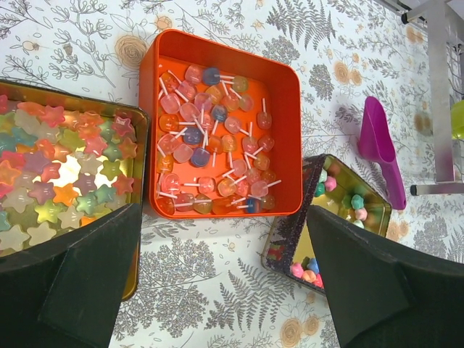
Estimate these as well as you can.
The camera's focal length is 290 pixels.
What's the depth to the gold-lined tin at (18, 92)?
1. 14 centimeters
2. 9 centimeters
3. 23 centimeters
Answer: 3
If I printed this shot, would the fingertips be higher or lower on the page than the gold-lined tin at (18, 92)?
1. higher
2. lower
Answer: 2
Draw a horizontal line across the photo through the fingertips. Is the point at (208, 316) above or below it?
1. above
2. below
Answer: 2
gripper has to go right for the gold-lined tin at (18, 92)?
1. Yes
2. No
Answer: 2
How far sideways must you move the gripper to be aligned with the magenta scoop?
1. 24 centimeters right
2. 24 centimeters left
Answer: 1
